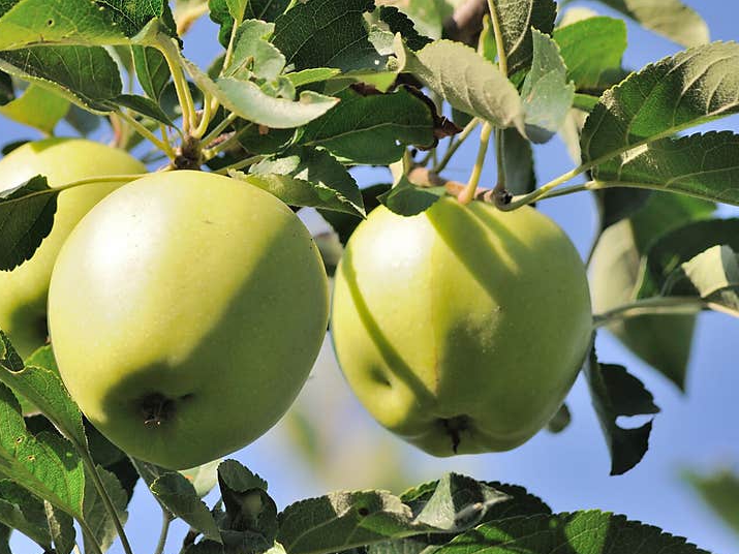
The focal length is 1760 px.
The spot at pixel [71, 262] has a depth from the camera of 45.2 cm.
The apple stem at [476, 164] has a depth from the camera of 50.8 cm.
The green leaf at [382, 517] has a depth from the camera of 45.9 cm.
